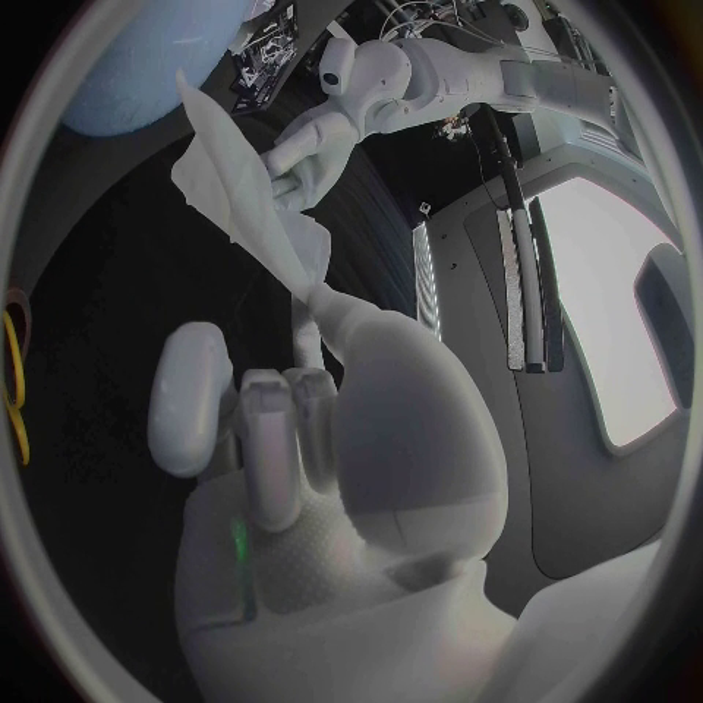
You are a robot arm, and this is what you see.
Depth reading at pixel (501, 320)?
1.41 m
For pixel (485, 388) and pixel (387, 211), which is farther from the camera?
pixel (387, 211)
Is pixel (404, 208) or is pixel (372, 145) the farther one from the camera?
pixel (404, 208)
